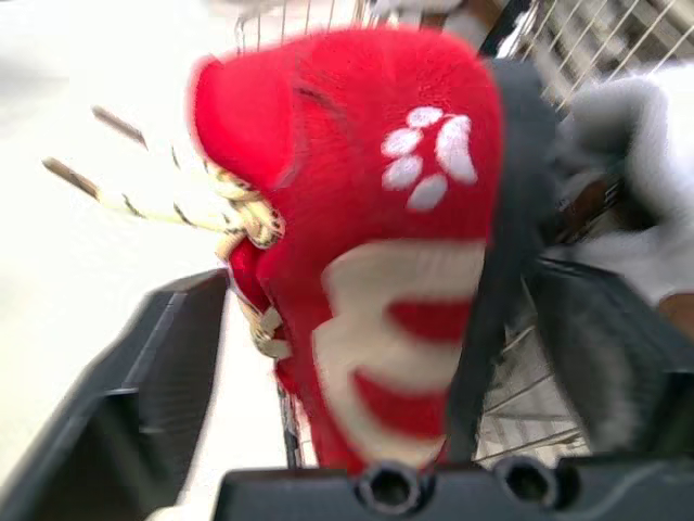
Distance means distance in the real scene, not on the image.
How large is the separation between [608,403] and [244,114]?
0.083 metres

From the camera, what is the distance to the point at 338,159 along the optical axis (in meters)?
0.075

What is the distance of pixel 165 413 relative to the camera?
0.068 meters

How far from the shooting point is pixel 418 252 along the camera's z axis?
81 millimetres

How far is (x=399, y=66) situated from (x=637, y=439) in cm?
7.3

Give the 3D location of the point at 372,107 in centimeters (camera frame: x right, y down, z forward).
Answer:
(0.4, -2.7, 7.5)

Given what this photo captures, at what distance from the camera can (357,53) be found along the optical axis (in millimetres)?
76

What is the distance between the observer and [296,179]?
0.076 m

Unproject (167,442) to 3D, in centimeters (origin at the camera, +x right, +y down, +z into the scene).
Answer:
(-3.0, 2.9, 6.8)

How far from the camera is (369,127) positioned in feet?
0.244

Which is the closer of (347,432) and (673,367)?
(673,367)

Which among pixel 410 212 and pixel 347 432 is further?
pixel 347 432

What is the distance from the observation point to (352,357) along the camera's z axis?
96mm

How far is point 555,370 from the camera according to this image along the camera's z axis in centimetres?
8.8

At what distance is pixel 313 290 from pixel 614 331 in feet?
0.179

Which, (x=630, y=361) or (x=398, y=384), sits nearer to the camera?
(x=630, y=361)

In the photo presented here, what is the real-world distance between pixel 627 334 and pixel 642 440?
0.016 m

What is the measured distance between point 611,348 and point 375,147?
53 mm

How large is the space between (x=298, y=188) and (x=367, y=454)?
0.232 feet

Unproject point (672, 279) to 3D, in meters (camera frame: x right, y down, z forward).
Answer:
(0.067, 0.004, 0.087)

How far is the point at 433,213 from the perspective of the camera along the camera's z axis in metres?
0.077
